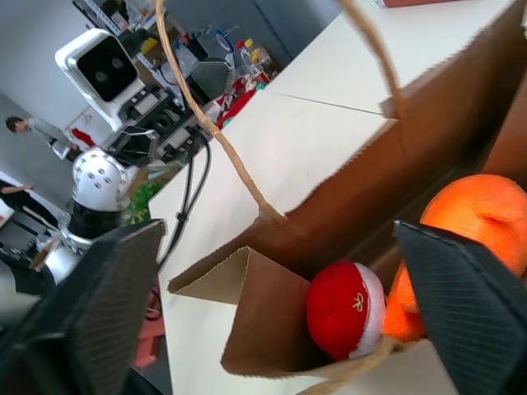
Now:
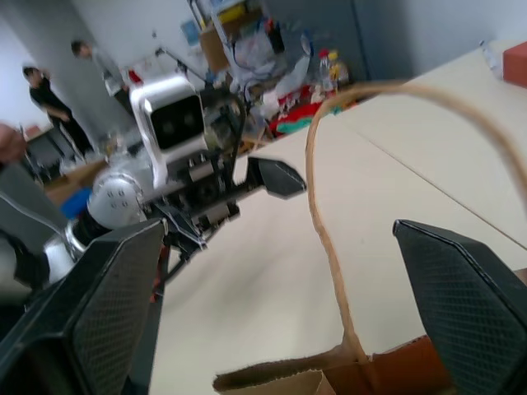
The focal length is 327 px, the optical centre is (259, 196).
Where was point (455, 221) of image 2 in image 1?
hidden
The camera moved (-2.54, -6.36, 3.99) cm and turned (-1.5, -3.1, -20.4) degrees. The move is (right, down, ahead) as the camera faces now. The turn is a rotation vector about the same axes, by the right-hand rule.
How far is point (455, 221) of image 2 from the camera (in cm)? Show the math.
Match in image 1: hidden, so can't triangulate
Depth ≈ 35.5 cm
